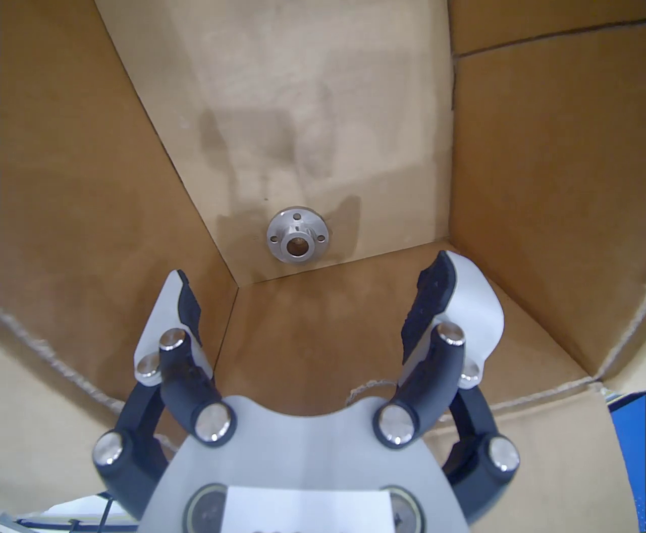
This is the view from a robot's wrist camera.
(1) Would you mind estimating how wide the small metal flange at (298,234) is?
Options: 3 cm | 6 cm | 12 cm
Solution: 6 cm
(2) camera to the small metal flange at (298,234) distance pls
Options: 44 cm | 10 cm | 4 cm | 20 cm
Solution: 20 cm
